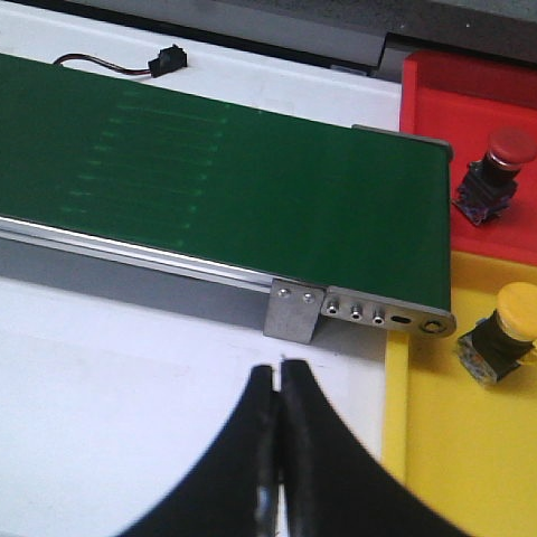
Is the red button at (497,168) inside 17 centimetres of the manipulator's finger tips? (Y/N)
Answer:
N
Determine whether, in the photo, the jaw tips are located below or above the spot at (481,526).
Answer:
above
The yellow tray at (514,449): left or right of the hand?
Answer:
right
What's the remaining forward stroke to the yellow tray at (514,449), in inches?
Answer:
~7.6 inches
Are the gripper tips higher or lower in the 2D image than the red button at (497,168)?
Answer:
lower
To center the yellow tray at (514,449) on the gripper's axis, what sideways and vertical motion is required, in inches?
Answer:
5.8 inches right and 6.7 inches down
